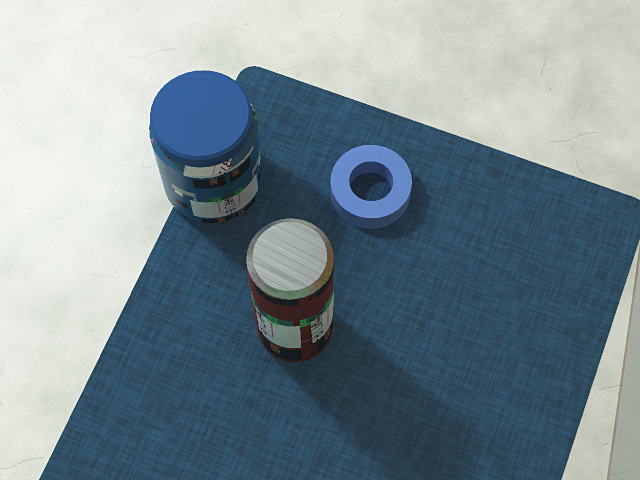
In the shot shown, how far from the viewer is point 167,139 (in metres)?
0.805

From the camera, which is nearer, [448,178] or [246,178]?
[246,178]

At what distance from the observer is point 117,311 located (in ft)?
2.848

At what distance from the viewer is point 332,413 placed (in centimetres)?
83.8

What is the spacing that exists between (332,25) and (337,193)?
15.6 cm

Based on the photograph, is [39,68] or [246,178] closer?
[246,178]

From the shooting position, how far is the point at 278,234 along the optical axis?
0.744 m

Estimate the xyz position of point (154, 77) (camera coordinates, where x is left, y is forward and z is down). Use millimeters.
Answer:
(127, 943, -125)

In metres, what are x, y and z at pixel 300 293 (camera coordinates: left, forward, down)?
(0.012, 0.731, 0.032)

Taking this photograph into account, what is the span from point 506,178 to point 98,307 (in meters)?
0.312

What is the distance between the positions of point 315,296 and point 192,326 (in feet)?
0.498

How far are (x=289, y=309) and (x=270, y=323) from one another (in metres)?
0.040

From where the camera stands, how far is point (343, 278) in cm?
87.7

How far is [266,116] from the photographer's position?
0.928 m

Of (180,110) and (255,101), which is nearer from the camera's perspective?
(180,110)

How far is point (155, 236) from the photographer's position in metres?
0.891

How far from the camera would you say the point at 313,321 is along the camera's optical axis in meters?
0.780

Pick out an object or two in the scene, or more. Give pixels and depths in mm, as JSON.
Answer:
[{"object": "can", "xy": [292, 288], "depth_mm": 731}]
